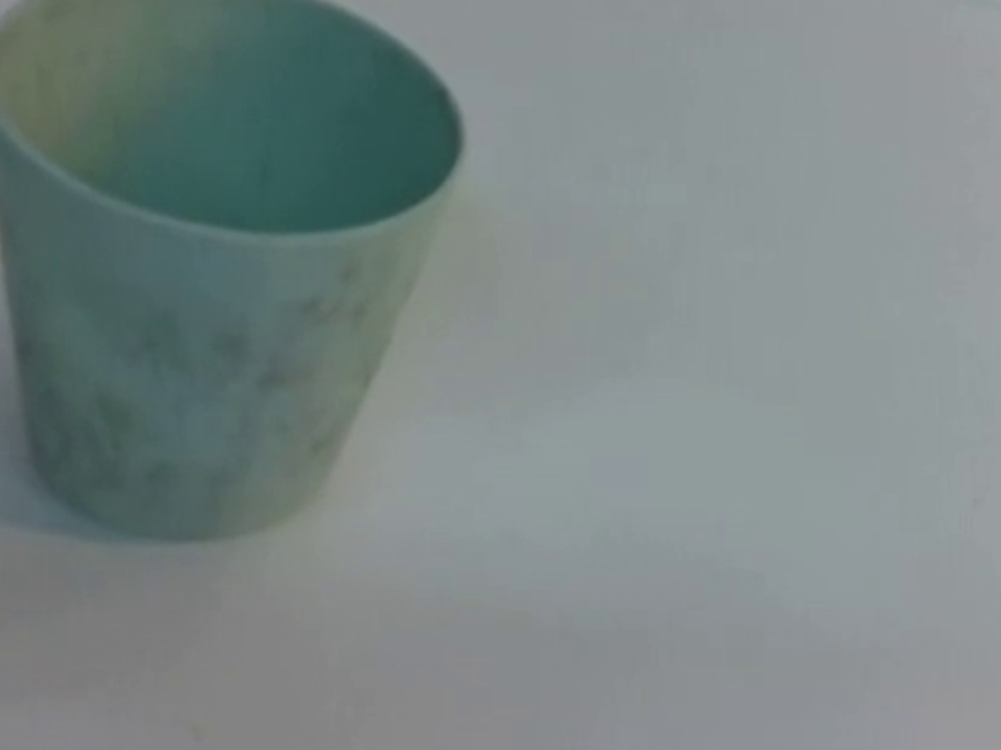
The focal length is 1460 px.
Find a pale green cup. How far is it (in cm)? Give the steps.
Position in the image: (201, 260)
Opposite edges: (4, 273), (436, 223)
Span in pixels = √((436 - 4)² + (273 - 223)²) = 435 px
Real span ≈ 7.3 cm
Distance = focal length × real span / span in pixels = 1460 × 7.3 / 435 = 24.5 cm
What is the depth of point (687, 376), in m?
0.38
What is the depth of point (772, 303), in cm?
41.3
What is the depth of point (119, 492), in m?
0.28
